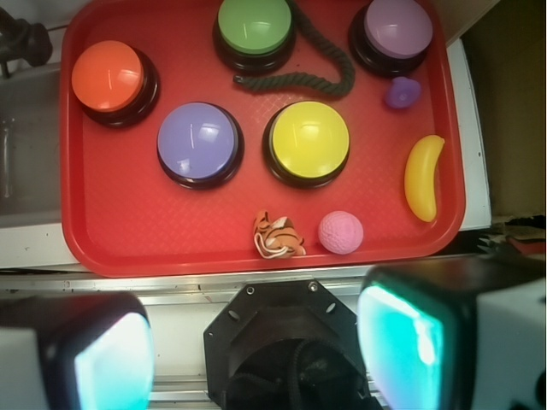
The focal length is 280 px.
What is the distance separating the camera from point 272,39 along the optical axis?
0.874ft

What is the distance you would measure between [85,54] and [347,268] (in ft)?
1.080

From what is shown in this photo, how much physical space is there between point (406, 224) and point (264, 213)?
0.151m

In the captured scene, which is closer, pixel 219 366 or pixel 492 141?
pixel 219 366

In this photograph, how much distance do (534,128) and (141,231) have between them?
40.5 cm

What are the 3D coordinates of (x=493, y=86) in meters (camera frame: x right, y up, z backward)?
(0.259, 0.136, -0.286)

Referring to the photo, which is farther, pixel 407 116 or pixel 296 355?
pixel 407 116

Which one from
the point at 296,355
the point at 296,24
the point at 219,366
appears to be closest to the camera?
the point at 296,355

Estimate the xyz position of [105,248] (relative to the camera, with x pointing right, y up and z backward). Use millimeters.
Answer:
(-156, -40, -280)

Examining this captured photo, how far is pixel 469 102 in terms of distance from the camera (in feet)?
0.996

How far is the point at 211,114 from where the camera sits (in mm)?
256

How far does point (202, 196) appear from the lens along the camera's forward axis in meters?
0.286

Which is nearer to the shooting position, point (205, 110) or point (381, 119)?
point (205, 110)

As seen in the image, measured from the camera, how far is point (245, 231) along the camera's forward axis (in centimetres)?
28.5

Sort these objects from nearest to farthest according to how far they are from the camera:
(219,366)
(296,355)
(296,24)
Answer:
1. (296,355)
2. (219,366)
3. (296,24)

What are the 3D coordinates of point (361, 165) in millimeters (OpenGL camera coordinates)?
(105, 46, -291)

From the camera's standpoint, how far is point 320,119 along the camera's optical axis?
0.834ft

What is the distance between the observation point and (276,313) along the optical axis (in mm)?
246

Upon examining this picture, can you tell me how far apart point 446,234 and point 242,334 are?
0.221 metres

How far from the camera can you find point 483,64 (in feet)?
0.958

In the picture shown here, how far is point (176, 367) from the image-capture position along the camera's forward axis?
0.900ft

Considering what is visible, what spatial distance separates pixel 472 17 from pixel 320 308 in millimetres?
334

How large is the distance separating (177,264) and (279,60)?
0.229 metres
